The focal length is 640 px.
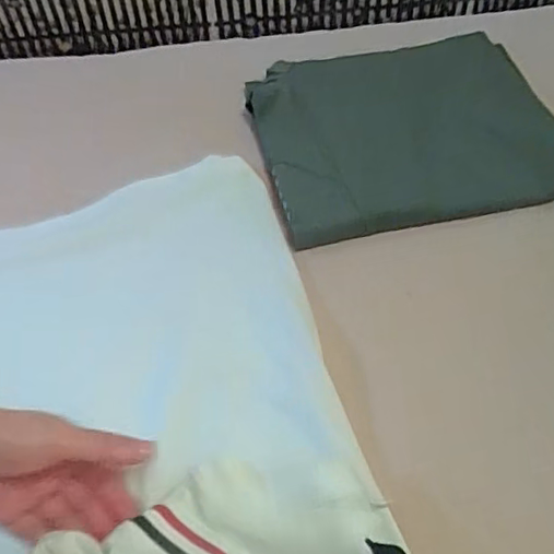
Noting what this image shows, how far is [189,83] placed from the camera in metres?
0.782

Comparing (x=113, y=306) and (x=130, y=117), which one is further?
(x=130, y=117)

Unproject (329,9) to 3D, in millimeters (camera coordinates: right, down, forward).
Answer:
(101, -516, 1246)

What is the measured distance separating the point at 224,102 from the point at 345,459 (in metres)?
0.519

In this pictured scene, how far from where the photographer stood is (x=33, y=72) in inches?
30.59

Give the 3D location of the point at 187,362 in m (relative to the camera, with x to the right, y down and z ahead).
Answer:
(-0.074, 0.071, 0.534)

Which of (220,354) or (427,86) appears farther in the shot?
(427,86)

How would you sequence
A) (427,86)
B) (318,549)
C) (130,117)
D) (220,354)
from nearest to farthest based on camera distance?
(318,549) → (220,354) → (427,86) → (130,117)

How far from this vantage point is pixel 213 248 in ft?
1.797

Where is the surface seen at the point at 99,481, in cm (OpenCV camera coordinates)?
(-11.6, 13.4, 42.4)

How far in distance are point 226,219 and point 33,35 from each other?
0.912 m

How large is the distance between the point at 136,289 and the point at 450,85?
0.340m

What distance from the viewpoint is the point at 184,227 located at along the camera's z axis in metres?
0.554

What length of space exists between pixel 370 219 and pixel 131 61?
40.7 centimetres

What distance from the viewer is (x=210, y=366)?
52.4 centimetres

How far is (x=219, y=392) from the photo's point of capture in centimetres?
51.2

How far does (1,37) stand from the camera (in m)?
1.241

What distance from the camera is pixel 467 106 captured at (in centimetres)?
57.0

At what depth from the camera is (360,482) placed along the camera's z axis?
0.398m

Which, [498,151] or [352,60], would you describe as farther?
[352,60]

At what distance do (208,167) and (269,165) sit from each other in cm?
5.4

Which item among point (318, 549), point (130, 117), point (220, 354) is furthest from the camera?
point (130, 117)

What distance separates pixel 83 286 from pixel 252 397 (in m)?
0.181
